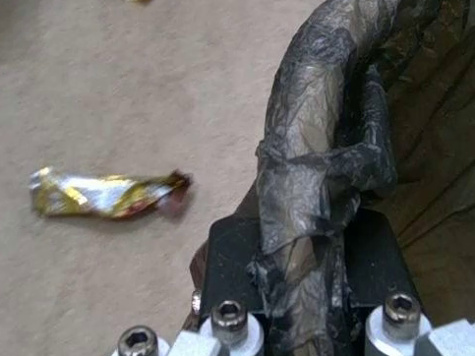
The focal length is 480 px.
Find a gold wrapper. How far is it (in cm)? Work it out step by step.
Pixel: (108, 196)
Edge pixels: (30, 191), (184, 196)
Size in the image = sqrt((184 - 30)^2 + (196 - 191)^2) = 154 px
Physical size: about 18.0 cm
Distance = focal length * physical size / size in the image = 480 * 18.0 / 154 = 56.1 cm
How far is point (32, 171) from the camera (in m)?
0.60
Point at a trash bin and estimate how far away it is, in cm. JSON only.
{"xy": [452, 97], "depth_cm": 18.1}
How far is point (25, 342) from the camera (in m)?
0.49
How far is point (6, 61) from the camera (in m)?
0.70
